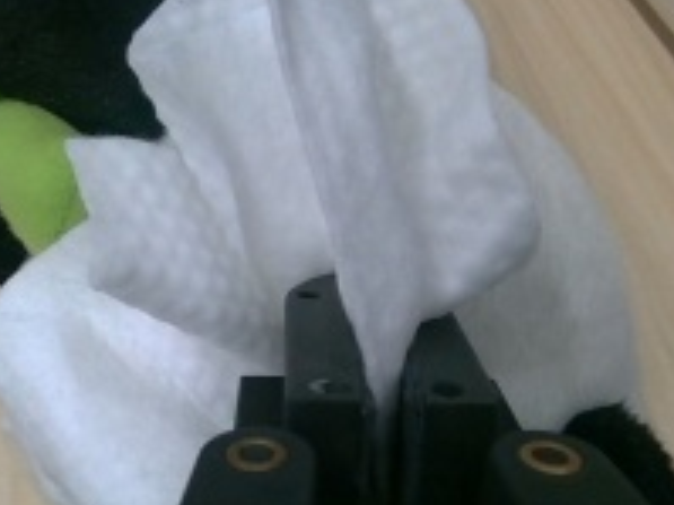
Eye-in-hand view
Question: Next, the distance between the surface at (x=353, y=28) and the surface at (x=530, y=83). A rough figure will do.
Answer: Approximately 17 centimeters

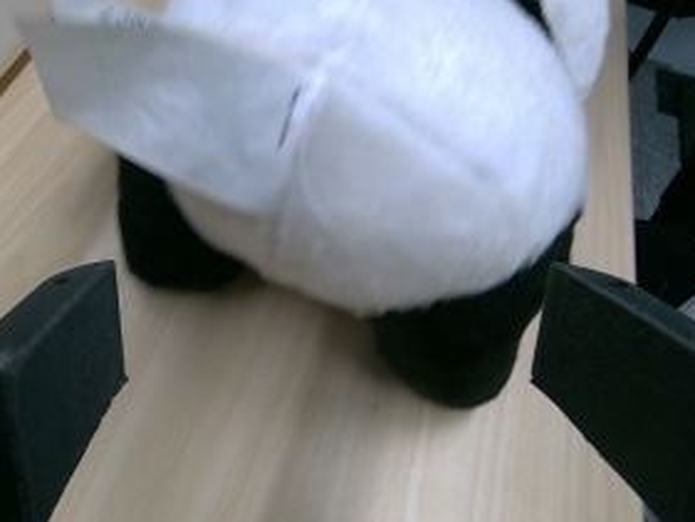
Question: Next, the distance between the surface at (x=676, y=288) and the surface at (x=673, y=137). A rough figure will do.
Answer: Approximately 115 centimeters

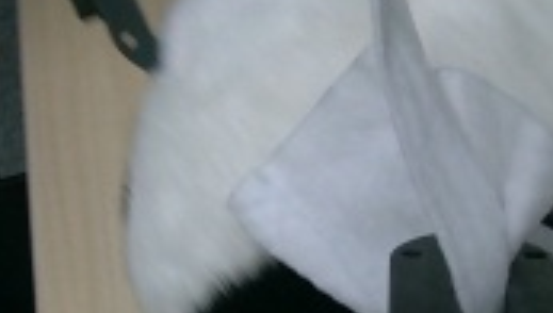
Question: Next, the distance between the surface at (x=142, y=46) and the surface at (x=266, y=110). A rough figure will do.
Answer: Approximately 4 centimeters

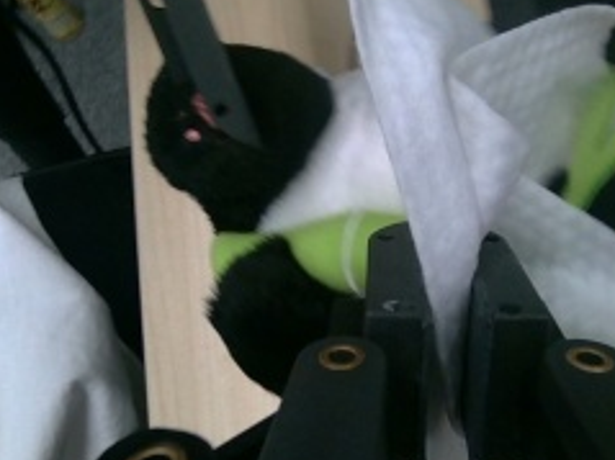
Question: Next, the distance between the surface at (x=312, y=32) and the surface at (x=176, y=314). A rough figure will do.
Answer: Approximately 15 centimeters

